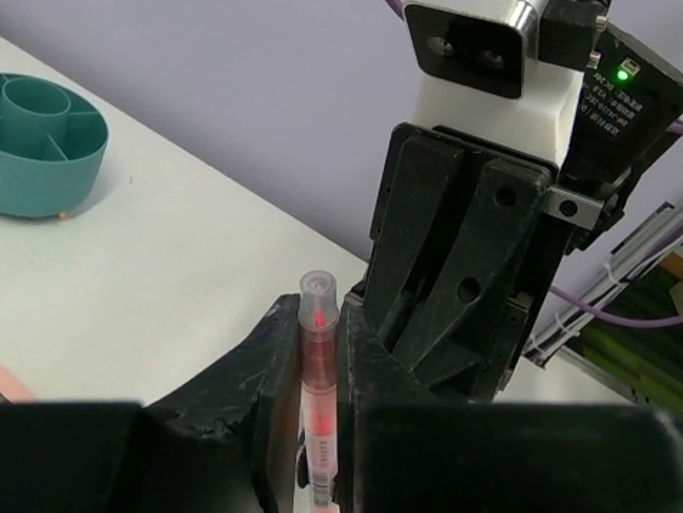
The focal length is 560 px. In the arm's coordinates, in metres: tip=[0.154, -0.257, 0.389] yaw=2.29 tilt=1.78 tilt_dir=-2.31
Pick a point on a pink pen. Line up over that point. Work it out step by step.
Pink pen: at (320, 314)
Spot straight below the gripper: below the image
Gap right in the image ≈ -0.005 m
Gap up in the image ≈ -0.015 m (measured in the arm's xy plane; from this camera angle, the point appears above the landing spot)
Image right, in the arm's axes = (cos(yaw), sin(yaw)) = (cos(2.29), sin(2.29)) = (-0.659, 0.752)
Image up, in the arm's axes = (-sin(yaw), cos(yaw)) = (-0.752, -0.659)
Move = gap right × image right + gap up × image up = -0.005 × (-0.659, 0.752) + (-0.015) × (-0.752, -0.659) = (0.015, 0.006) m
Goal = tip + move = (0.154, -0.257) + (0.015, 0.006) = (0.169, -0.251) m
Distance to move = √(0.015² + 0.006²) = 0.016 m
Lined up before the move (within 0.02 m)? 0.016 < 0.02, so yes
